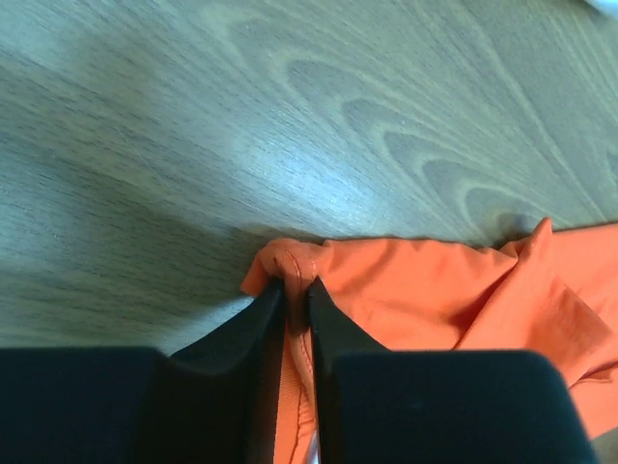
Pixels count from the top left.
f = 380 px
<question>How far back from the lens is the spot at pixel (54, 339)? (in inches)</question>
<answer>The distance from the camera to the spot at pixel (54, 339) is 4.7 in.</answer>
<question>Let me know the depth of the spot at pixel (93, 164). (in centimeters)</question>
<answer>In this image, the depth of the spot at pixel (93, 164) is roughly 11.0 cm.</answer>
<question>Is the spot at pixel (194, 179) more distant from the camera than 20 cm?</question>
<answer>No.</answer>
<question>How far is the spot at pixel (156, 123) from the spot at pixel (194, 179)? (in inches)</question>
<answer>Measured point to point, the spot at pixel (156, 123) and the spot at pixel (194, 179) are 0.8 in apart.</answer>
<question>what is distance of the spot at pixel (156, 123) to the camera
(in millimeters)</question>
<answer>Seen from the camera, the spot at pixel (156, 123) lies at a depth of 115 mm.</answer>
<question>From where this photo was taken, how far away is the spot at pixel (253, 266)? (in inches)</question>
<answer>In this image, the depth of the spot at pixel (253, 266) is roughly 5.7 in.</answer>
